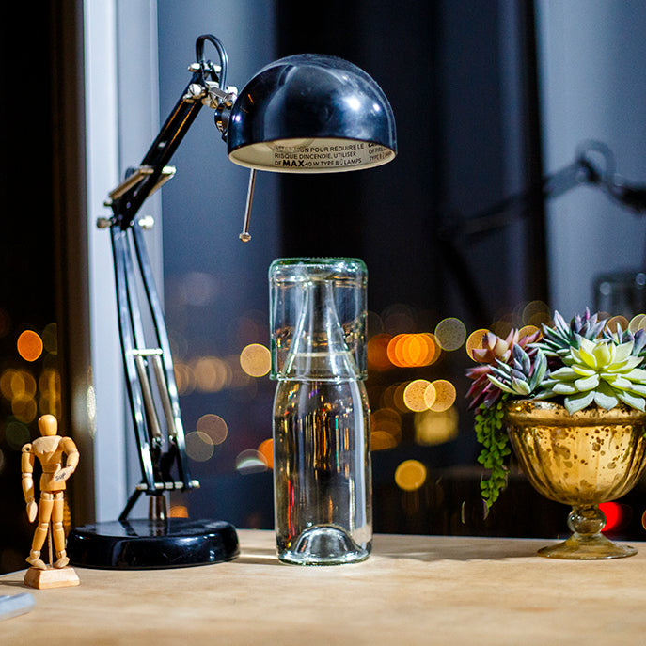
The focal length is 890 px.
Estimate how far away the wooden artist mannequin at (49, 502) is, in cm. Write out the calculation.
Endpoints: (51, 414), (50, 588)
Physical span ≈ 19.8 cm
Apparent span = sqrt((51 - 50)^2 + (588 - 414)^2) = 174 px
Depth = focal length * physical span / apparent span = 890 * 19.8 / 174 = 101.3 cm
